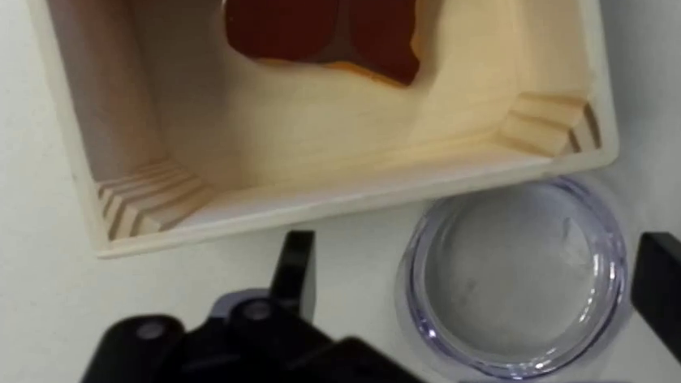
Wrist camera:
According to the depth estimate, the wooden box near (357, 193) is 14.9 cm from the camera.
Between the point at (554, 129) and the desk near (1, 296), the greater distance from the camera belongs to the desk near (1, 296).
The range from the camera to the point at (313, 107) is 20.3 cm.
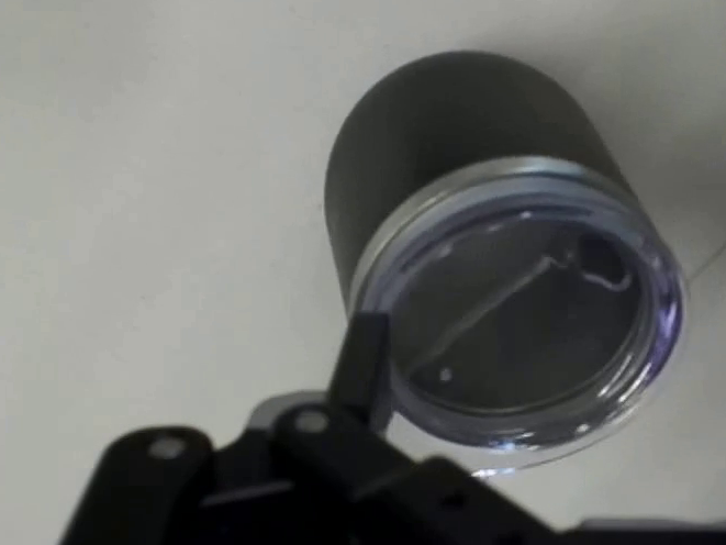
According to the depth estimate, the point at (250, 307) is 31.8 cm from the camera.
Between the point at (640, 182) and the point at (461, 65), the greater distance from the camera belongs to the point at (640, 182).
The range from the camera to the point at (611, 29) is 27.3 cm.
